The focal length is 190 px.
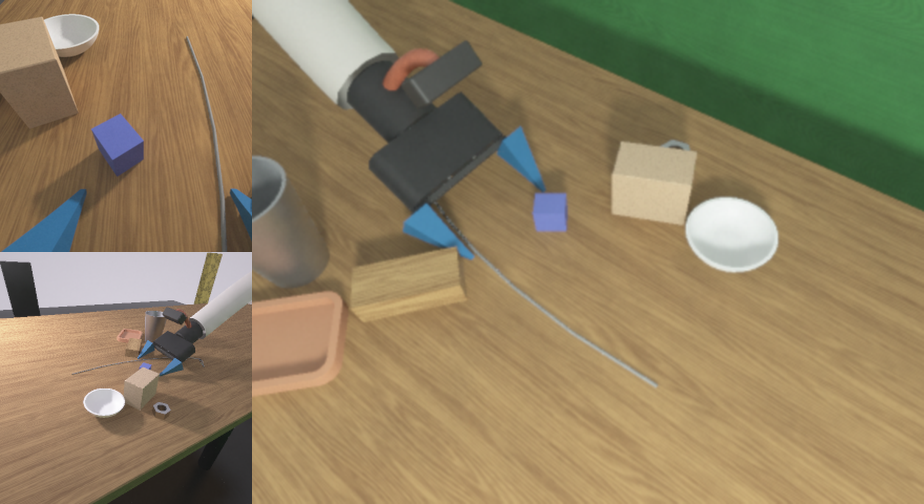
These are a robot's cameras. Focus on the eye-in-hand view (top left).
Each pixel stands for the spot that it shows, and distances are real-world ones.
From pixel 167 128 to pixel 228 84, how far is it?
0.093 meters

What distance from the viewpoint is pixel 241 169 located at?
14.2 centimetres

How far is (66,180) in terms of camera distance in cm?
14.8

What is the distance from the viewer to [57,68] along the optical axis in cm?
14.6

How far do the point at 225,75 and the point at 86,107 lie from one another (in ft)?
0.520

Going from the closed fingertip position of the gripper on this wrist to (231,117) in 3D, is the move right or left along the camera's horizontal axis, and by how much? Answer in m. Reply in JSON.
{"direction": "right", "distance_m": 0.077}

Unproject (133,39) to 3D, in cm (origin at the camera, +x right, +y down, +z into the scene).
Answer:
(1.0, -12.1, 26.5)

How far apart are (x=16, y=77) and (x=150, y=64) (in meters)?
0.143

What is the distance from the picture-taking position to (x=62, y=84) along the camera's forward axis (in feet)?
0.517

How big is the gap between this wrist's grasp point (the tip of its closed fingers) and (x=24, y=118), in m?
0.126

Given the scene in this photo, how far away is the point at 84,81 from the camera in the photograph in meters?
0.216

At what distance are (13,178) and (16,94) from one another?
0.209 feet

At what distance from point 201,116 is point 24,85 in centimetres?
15.1

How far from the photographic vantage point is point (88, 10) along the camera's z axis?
324 mm

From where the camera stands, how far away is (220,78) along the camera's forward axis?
20.6 cm

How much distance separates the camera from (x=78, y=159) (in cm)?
15.8

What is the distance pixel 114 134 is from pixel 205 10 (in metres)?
0.297

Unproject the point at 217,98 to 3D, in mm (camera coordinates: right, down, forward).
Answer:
(94, -28, 188)

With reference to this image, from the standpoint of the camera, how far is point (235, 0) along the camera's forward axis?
327 mm

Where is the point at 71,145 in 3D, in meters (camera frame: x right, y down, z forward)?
(-0.046, 0.017, 0.167)
